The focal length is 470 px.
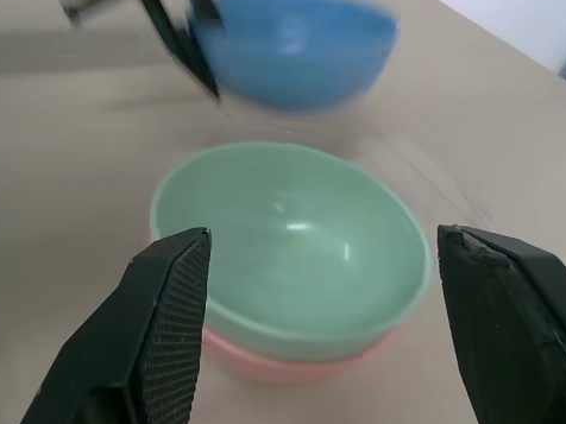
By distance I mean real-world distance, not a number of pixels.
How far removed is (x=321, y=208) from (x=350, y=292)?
0.05m

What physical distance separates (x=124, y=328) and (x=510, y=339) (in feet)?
0.18

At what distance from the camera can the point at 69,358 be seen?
0.205ft

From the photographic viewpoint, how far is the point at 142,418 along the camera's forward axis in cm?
6.1

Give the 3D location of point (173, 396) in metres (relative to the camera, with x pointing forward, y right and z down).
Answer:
(0.071, -0.017, 0.028)

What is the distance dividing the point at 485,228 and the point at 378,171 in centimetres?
9.1

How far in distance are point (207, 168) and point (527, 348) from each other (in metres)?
0.20

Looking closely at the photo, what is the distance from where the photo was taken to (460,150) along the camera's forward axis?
0.43m

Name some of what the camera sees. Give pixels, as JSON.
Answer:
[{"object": "blue bowl", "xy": [294, 49]}]

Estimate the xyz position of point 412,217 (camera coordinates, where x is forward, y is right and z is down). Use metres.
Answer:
(0.250, 0.068, 0.003)

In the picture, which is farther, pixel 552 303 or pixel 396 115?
pixel 396 115

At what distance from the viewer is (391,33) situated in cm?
31.0

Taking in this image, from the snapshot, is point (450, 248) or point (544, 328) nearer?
point (544, 328)

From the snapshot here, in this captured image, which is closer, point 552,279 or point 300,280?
point 552,279

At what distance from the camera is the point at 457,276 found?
9.2cm

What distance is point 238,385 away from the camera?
0.21m

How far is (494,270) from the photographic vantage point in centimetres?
7.6

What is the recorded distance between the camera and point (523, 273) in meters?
0.07
